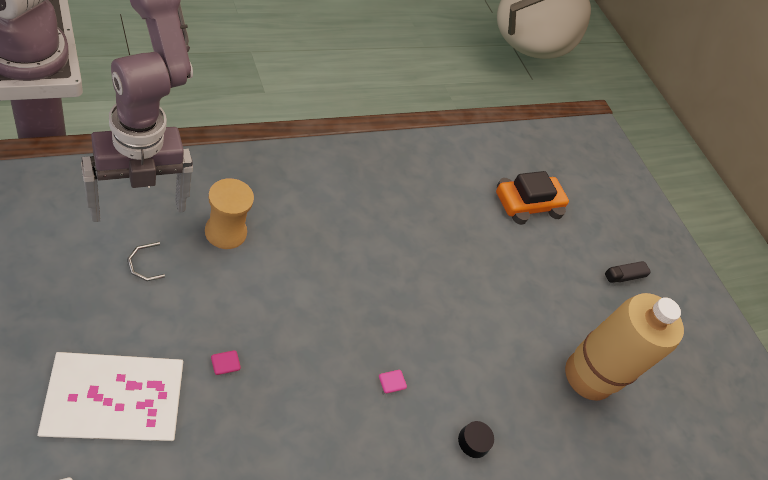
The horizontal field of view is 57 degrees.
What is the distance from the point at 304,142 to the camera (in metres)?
1.558

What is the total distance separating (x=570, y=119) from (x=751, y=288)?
1.362 meters

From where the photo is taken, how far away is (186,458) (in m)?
1.114

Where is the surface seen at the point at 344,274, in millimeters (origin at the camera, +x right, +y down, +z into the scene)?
(-77, 68, 1389)

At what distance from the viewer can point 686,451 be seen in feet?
4.484

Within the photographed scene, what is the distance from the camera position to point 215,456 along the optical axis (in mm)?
1128

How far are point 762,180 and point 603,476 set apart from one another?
206.5 centimetres

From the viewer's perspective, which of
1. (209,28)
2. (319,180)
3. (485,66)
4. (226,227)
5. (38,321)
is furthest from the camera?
(485,66)

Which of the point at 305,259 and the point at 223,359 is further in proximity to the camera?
the point at 305,259

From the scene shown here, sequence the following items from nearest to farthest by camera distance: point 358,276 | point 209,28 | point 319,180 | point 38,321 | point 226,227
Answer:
point 38,321 → point 226,227 → point 358,276 → point 319,180 → point 209,28

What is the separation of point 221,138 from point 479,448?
0.816m

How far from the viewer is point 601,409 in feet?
4.494

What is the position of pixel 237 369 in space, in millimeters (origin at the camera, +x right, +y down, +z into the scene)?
(-250, 221, 1211)

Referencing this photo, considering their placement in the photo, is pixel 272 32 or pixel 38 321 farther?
pixel 272 32

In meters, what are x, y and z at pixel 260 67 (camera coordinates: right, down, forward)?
(-0.469, -0.655, 2.692)

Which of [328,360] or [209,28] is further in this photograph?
[209,28]

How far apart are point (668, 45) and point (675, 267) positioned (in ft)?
6.367

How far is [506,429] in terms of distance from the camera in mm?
1291

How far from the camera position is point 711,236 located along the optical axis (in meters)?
2.827

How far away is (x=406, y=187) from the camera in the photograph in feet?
5.127

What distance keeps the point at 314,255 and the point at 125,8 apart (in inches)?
70.13

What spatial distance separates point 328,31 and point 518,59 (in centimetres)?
86.2

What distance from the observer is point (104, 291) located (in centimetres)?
123.6
